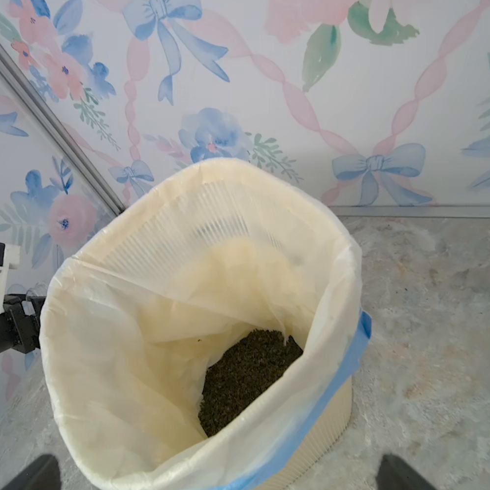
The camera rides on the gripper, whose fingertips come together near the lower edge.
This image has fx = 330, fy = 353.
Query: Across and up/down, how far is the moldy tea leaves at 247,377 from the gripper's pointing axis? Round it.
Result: You'd move 3 cm to the right and 24 cm down.
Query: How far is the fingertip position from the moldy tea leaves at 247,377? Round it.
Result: The gap is 40 cm.
